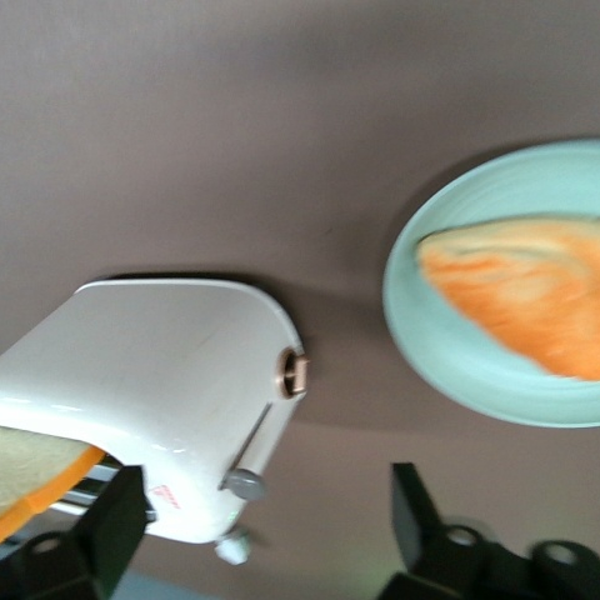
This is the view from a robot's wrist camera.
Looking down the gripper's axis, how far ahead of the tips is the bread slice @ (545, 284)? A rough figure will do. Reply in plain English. The bread slice @ (545, 284) is 0.11 meters ahead.
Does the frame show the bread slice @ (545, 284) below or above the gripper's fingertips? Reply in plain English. In the frame, the bread slice @ (545, 284) is above the gripper's fingertips.
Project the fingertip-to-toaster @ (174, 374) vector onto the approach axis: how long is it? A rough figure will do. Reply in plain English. 0.14 meters forward.
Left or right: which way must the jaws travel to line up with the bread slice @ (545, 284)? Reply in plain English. Easy: right.
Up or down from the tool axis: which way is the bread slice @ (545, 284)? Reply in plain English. Shift up.
